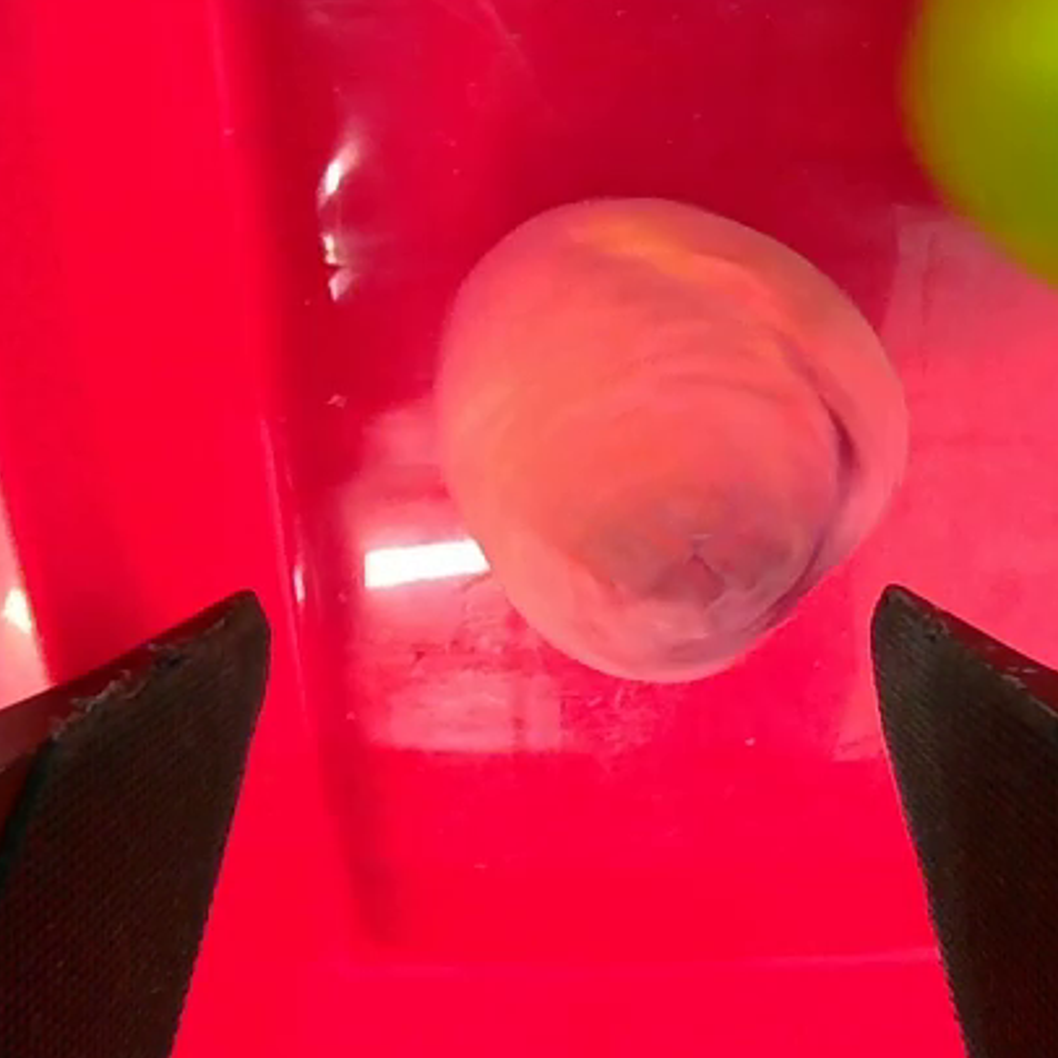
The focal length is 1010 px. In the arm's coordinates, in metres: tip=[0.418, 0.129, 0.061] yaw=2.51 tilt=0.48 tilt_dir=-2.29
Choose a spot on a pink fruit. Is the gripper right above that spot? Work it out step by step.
Pink fruit: at (660, 470)
Going straight down, the gripper lands at: (550, 484)
Gap right in the picture ≈ 0.015 m
Gap up in the picture ≈ 0.022 m
Picture right, in the arm's axes = (cos(yaw), sin(yaw)) = (cos(2.51), sin(2.51)) = (-0.807, 0.590)
Picture up, in the arm's axes = (-sin(yaw), cos(yaw)) = (-0.590, -0.807)
Move = gap right × picture right + gap up × picture up = 0.015 × (-0.807, 0.590) + 0.022 × (-0.590, -0.807) = (-0.025, -0.009) m
Goal = tip + move = (0.418, 0.129) + (-0.025, -0.009) = (0.393, 0.120) m
Length of the move = √((-0.025)² + (-0.009)²) = 0.027 m
Lined up (within 0.02 m)? 0.027 ≥ 0.02, so no
